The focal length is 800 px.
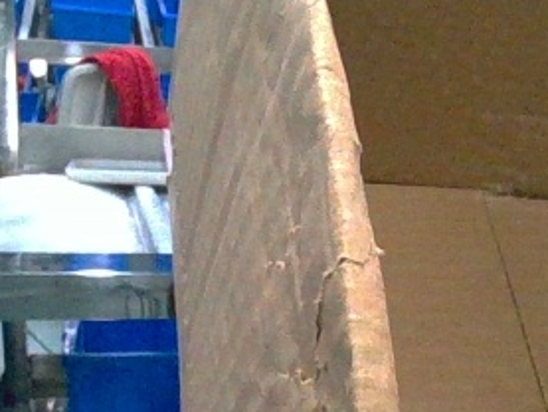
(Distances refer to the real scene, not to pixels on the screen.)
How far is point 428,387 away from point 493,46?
0.456 feet

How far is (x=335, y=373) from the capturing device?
0.10 m

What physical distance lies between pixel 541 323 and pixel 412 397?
0.08m

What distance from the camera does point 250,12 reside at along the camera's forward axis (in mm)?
176

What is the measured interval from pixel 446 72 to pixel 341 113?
0.732 ft

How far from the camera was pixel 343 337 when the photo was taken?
0.327 feet

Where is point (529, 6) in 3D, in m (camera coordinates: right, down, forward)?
(0.096, -0.075, 0.304)

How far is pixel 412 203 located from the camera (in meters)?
0.38

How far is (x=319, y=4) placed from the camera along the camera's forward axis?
136mm

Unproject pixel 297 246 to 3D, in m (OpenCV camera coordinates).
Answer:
(0.004, 0.006, 0.125)

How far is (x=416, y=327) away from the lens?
337 mm

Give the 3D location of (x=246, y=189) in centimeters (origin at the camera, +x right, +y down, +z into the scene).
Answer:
(-0.5, -0.3, 16.6)

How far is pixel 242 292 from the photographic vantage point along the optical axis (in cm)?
16.4

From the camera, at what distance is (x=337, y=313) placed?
0.336 ft

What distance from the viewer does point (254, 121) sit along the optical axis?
164mm
